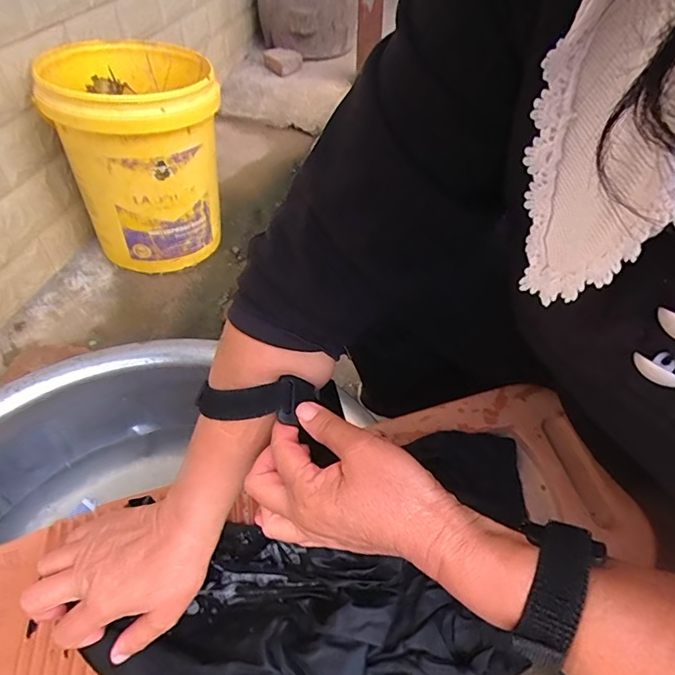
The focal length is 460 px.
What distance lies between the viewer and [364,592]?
1.163ft

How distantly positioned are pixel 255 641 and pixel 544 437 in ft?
0.962

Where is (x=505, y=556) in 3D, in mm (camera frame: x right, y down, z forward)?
(80, 104, 220)

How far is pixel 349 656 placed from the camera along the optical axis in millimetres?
336

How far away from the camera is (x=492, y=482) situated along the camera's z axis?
400mm

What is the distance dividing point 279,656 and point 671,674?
24.9cm

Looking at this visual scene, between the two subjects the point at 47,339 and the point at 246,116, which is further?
the point at 246,116

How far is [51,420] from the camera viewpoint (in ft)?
1.832

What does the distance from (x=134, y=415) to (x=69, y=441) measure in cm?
7.9

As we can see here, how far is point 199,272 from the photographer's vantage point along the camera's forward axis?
3.372 feet

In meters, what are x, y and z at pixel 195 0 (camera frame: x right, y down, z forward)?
(-0.389, -0.922, 1.271)

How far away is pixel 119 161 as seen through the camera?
818mm

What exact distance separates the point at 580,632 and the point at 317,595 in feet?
0.733

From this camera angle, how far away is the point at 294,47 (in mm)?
1568

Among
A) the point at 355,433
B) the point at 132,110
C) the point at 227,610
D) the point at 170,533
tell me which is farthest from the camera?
the point at 132,110

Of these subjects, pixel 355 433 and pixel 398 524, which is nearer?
pixel 398 524

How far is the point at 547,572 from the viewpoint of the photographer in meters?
0.214

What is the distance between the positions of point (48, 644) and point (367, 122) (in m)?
0.499

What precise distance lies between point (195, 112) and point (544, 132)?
2.568 ft

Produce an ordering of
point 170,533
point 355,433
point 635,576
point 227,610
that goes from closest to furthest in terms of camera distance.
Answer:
1. point 635,576
2. point 355,433
3. point 170,533
4. point 227,610

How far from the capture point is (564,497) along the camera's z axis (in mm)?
389

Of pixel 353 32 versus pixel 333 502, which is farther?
pixel 353 32

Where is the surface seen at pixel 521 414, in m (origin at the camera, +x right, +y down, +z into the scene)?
(0.173, 0.073, 0.438)
